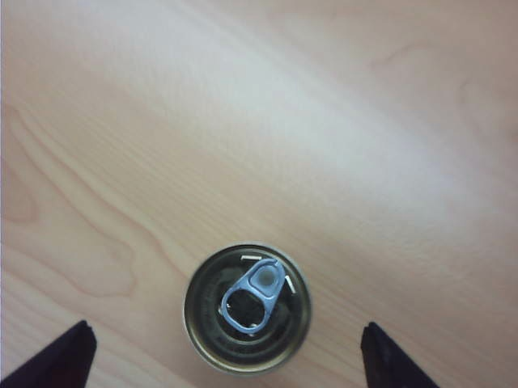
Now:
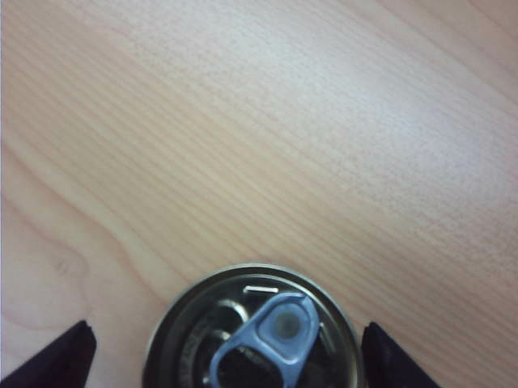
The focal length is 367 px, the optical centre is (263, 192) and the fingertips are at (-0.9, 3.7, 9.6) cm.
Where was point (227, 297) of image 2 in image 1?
[231, 263]
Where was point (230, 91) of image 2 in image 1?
[228, 139]
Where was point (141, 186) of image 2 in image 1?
[170, 201]
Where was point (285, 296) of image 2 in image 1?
[265, 261]
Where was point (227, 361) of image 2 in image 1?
[232, 298]
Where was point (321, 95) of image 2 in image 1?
[287, 141]
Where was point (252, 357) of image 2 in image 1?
[246, 296]
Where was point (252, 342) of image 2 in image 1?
[246, 287]
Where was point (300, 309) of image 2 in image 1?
[274, 268]
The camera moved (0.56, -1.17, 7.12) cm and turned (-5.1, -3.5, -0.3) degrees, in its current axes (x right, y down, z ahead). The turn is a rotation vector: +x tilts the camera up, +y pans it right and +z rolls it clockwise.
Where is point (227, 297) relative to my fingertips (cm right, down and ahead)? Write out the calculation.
In image 1: (231, 263)
Lens distortion: small
Without the rotation = (231, 263) rotated by (5.1, 3.5, 0.3) degrees = (254, 229)
Disparity in y = 229 - 297 = -68 px
Pixels from centre = 229 - 192 = 37 px
Depth = (focal length * move down - pixels from centre * move ahead) / disparity = (367 * (-1.17) - 37 * 7.12) / (-68) = (-429.39 - 263.44) / (-68) = -692.83 / (-68) = 10.2 cm
Right of the camera = (x - centre x) * depth / focal length = (227 - 263) * 10.2 / 367 = -1.0 cm
Down from the camera = (y - centre y) * depth / focal length = (297 - 192) * 10.2 / 367 = 2.9 cm
From the fingertips = (right, down, depth) - fingertips = (-1.0, 2.9, 10.2) - (-0.9, 3.7, 9.6) = (-0.1, -0.8, 0.6) cm
Between the fingers? maybe
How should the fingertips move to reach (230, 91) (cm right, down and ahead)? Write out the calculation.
In image 1: (228, 139)
Lens distortion: small
Without the rotation = (228, 139) rotated by (5.1, 3.5, 0.3) degrees = (250, 105)
Disparity in x = 250 - 230 = 20 px
Pixels from centre = 250 - 263 = -13 px
Depth = (focal length * move right - pixels from centre * move ahead) / disparity = (367 * 0.56 - (-13) * 7.12) / 20 = (205.52 - (-92.56)) / 20 = 298.08 / 20 = 14.9 cm
Right of the camera = (x - centre x) * depth / focal length = (230 - 263) * 14.9 / 367 = -1.3 cm
Down from the camera = (y - centre y) * depth / focal length = (91 - 192) * 14.9 / 367 = -4.1 cm
From the fingertips = (right, down, depth) - fingertips = (-1.3, -4.1, 14.9) - (-0.9, 3.7, 9.6) = (-0.4, -7.8, 5.3) cm
Between the fingers? no
